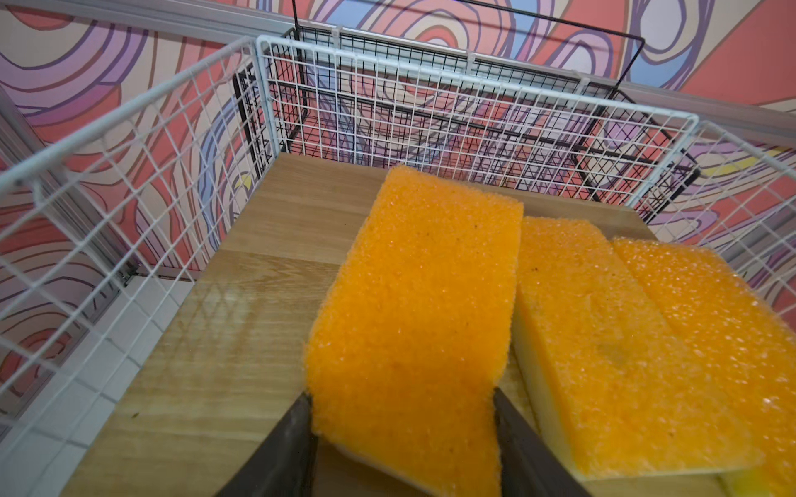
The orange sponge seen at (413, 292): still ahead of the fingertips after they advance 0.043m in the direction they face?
No.

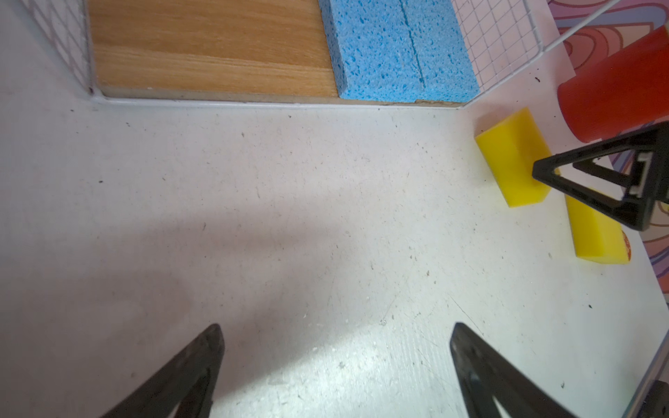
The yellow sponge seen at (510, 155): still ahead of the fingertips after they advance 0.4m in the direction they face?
No.

